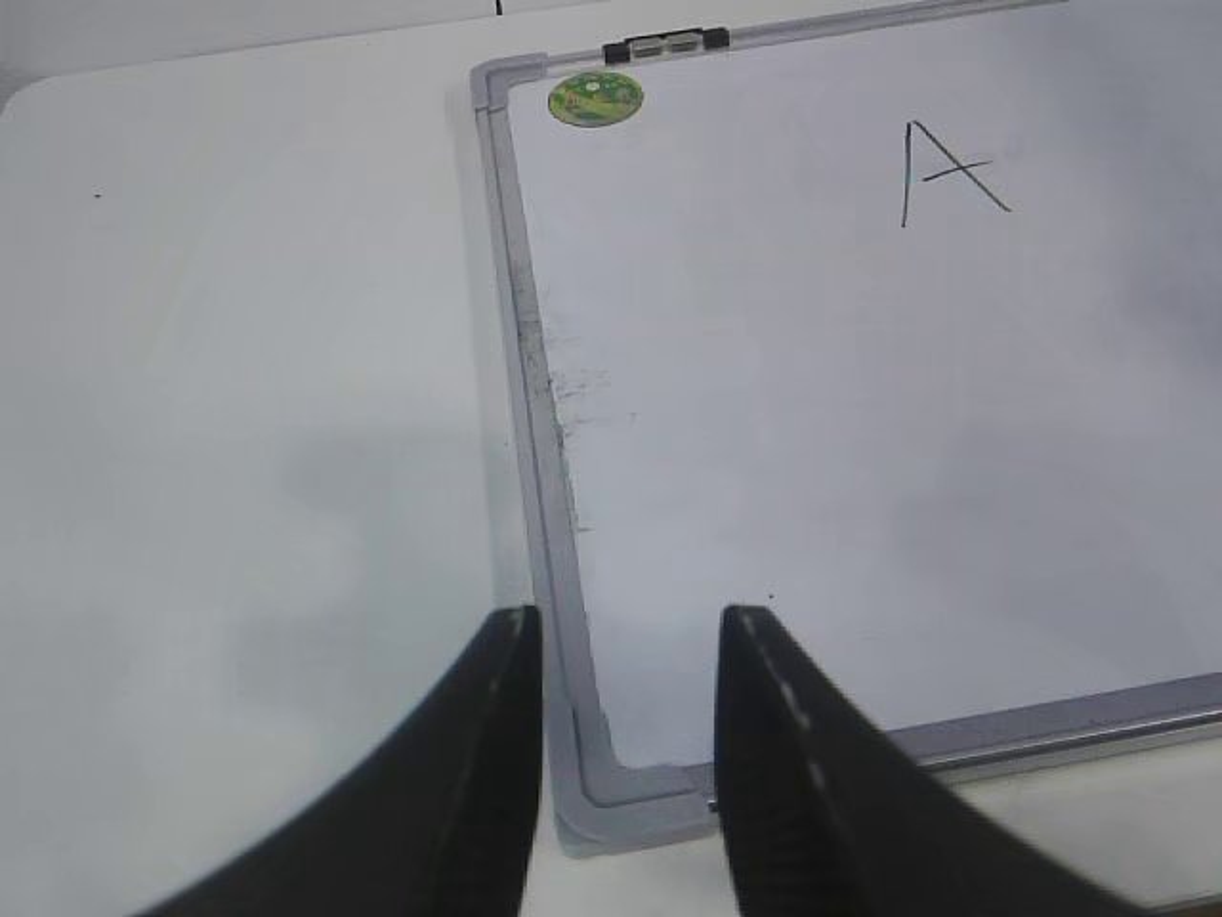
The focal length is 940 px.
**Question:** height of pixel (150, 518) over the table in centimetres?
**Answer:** About 0.0 cm

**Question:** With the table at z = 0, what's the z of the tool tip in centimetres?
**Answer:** About 19.3 cm

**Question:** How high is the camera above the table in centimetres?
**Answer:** About 30.8 cm

